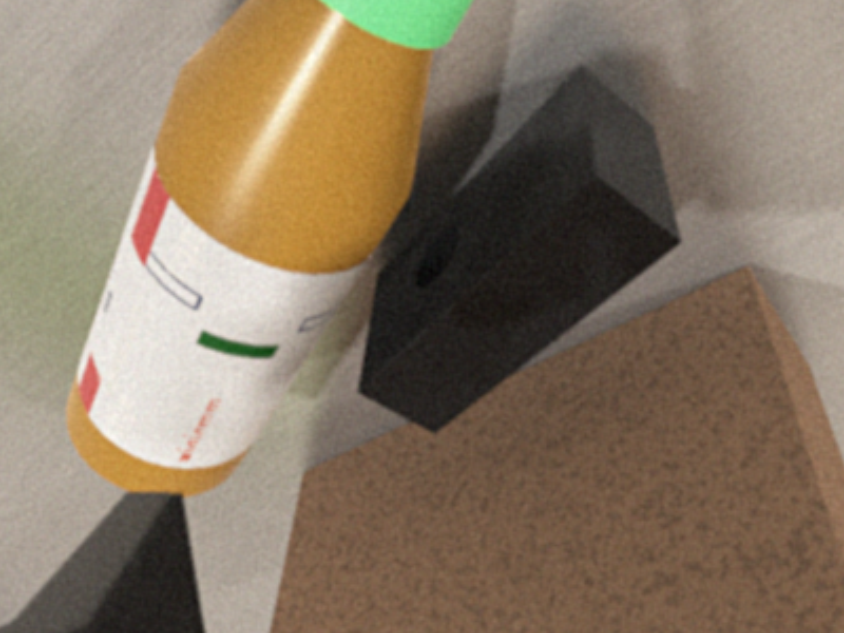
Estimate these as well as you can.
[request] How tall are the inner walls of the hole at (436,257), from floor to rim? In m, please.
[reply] approximately 0.004 m
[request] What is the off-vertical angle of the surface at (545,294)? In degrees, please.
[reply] approximately 90°
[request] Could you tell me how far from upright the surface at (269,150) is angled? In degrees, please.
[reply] approximately 67°
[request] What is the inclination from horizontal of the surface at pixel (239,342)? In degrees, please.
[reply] approximately 13°
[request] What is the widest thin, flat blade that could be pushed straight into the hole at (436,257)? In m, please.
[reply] approximately 0.015 m
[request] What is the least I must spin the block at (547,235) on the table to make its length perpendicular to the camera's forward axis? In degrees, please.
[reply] approximately 53°
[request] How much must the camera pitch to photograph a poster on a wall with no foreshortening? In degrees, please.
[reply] approximately 47°
